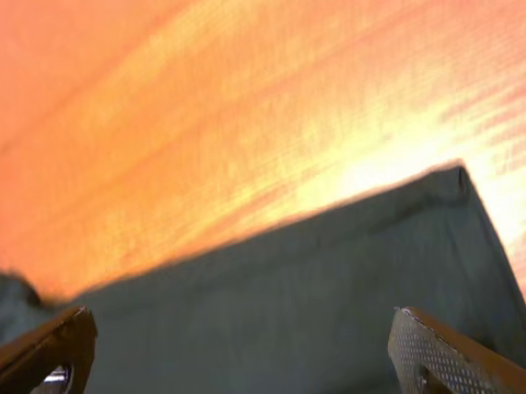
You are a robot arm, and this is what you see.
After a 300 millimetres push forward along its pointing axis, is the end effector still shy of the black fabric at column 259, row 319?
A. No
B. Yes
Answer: A.
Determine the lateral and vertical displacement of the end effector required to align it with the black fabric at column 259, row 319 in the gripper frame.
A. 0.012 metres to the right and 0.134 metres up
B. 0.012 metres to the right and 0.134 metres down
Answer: B.
